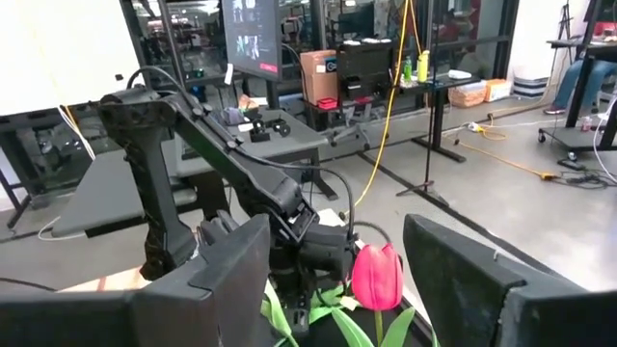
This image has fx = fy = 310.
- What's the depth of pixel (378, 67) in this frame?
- 228 centimetres
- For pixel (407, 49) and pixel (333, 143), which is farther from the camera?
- Pixel (333, 143)
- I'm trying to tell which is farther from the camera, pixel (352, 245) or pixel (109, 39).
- Pixel (109, 39)
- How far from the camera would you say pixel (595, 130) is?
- 310 centimetres
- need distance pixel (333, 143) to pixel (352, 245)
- 303 centimetres
